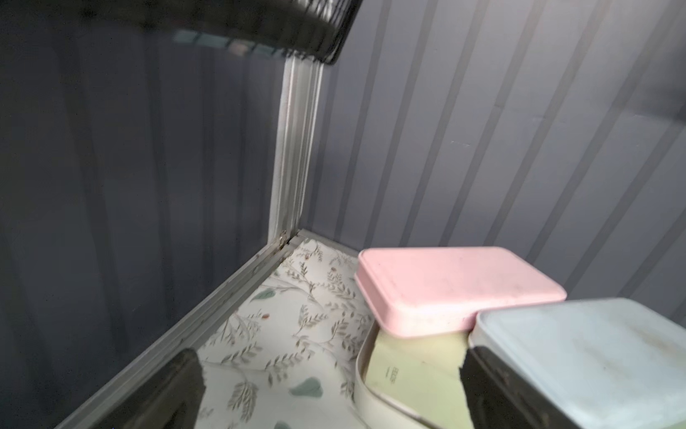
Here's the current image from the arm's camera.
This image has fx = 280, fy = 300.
The spot at (471, 297) sits 24cm from the camera.
The spot at (125, 341) sits 27cm from the camera.
The spot at (98, 171) sits 21cm from the camera.
The spot at (108, 62) sits 20cm from the camera.
